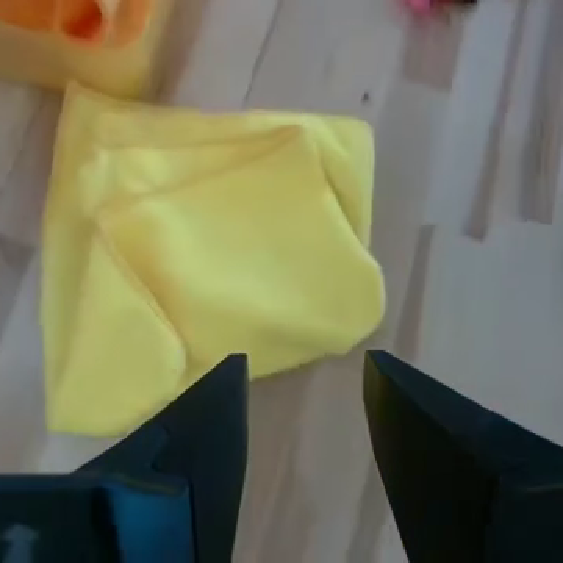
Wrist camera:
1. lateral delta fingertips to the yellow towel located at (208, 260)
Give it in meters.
left: 0.037 m
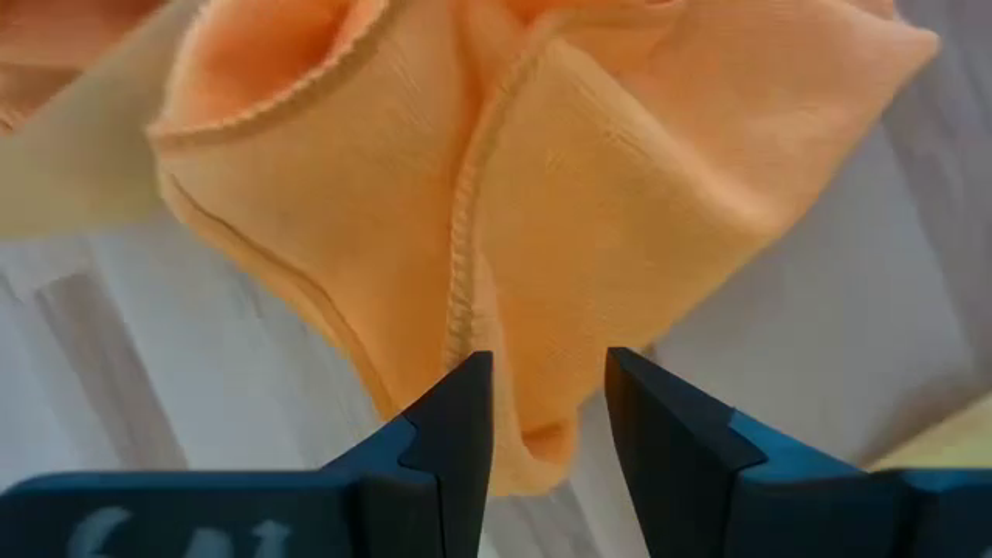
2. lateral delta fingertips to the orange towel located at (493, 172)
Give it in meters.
left: 0.012 m
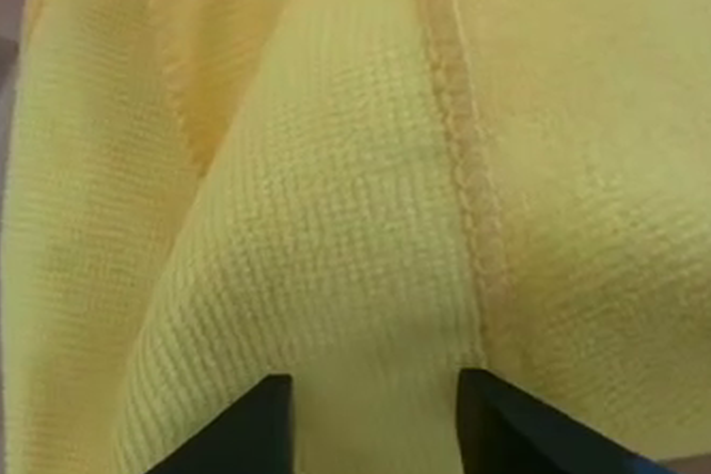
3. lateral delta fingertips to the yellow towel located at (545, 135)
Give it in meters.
right: 0.026 m
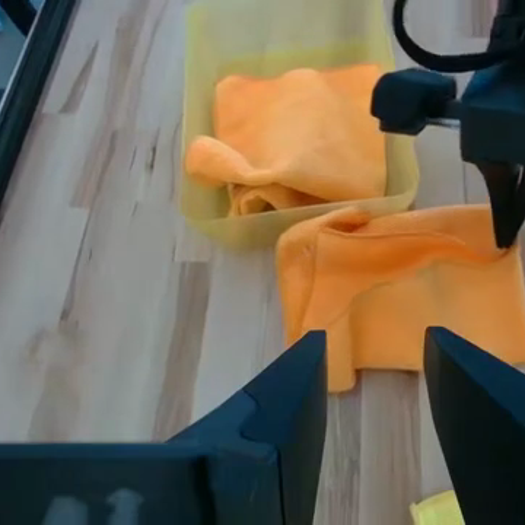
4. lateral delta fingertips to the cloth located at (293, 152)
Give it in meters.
left: 0.040 m
